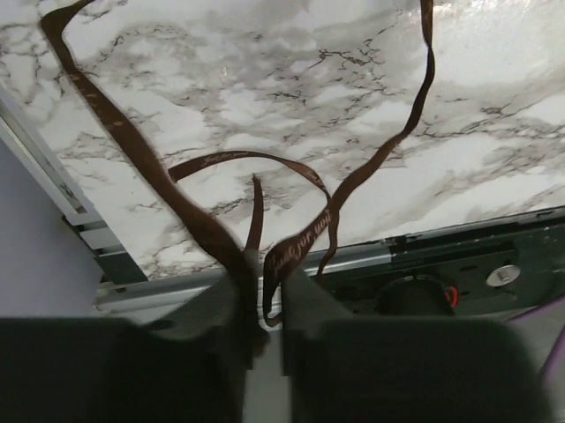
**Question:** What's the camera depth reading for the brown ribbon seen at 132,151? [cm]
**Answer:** 22.0

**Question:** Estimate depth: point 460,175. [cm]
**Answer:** 25.1

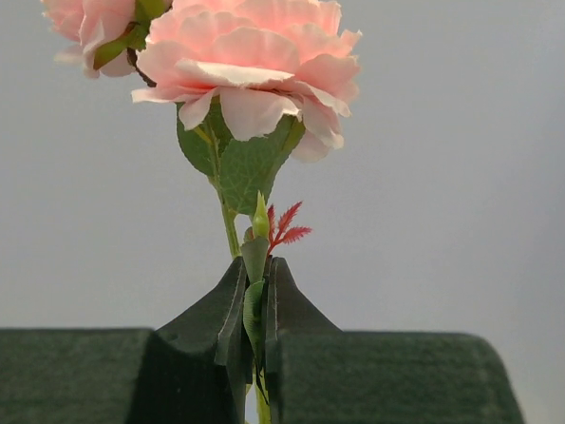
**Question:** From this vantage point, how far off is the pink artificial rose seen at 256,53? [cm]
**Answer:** 9.5

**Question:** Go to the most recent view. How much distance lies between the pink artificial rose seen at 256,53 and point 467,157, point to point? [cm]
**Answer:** 44.7

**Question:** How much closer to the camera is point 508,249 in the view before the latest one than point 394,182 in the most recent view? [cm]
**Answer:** 14.7

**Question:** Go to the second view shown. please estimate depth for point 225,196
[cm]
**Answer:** 12.1

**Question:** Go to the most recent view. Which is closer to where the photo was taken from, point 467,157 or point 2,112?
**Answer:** point 2,112

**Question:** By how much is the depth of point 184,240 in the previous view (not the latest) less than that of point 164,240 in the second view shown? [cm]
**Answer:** 11.9

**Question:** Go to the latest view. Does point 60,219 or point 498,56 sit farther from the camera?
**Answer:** point 498,56

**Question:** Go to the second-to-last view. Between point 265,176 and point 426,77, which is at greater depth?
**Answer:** point 265,176

